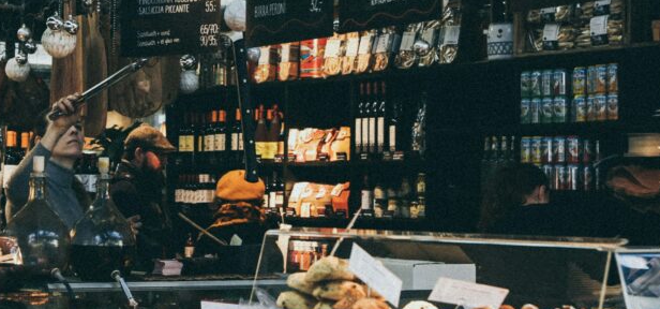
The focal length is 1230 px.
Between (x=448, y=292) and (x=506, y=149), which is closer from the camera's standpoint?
(x=448, y=292)

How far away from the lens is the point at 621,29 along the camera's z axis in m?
6.46

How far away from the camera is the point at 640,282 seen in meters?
1.83

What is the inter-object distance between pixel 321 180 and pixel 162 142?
5.55 ft

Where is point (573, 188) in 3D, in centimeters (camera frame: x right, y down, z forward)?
(134, 19, 678)

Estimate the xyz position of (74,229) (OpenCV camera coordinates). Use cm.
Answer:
(-75, 22, 358)

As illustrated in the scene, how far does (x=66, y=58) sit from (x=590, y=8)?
120 inches

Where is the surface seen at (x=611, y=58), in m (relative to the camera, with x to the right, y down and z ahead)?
(1.51, -0.52, 6.63)

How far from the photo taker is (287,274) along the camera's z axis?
3.00m

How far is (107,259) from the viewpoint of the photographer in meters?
3.53

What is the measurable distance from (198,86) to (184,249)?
1244 millimetres

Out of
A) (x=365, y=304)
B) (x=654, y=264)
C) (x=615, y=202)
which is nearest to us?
(x=654, y=264)

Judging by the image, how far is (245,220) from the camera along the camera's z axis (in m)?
8.01

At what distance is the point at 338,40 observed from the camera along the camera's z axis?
8.38 metres

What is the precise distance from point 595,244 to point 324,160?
6276 millimetres

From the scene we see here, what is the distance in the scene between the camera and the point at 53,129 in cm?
465

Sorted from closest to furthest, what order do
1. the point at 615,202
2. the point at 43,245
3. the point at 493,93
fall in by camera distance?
the point at 43,245, the point at 615,202, the point at 493,93

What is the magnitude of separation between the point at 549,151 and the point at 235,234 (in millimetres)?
2199

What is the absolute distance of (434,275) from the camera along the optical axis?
2747 mm

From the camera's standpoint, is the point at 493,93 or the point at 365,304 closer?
the point at 365,304

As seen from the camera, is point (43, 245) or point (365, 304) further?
point (43, 245)

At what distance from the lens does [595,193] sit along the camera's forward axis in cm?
661

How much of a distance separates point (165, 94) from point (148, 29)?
5.81 feet
